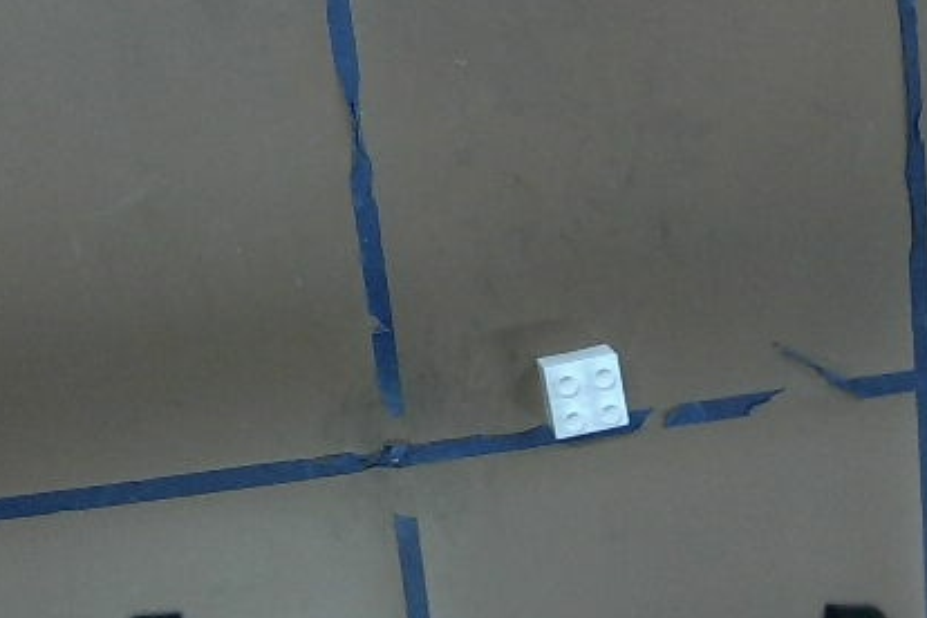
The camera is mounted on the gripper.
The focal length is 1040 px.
**Not the length, the width: how wide is the block?**
3.2 centimetres.

